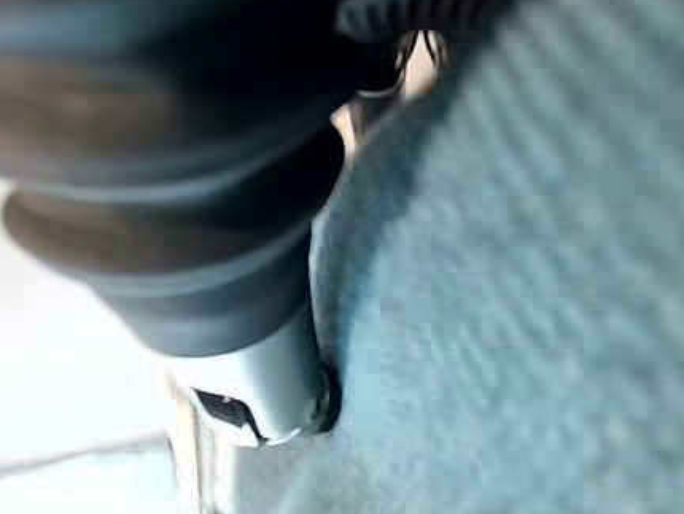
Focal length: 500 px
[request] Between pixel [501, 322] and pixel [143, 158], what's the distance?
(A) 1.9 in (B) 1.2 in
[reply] A
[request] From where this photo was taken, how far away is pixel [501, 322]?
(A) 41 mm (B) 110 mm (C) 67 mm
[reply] C
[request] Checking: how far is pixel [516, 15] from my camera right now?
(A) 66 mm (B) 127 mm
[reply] A
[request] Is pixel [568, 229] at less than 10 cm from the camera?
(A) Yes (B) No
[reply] A
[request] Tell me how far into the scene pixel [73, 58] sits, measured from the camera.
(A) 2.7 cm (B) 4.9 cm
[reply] B
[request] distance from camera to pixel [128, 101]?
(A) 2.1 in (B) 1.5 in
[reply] A
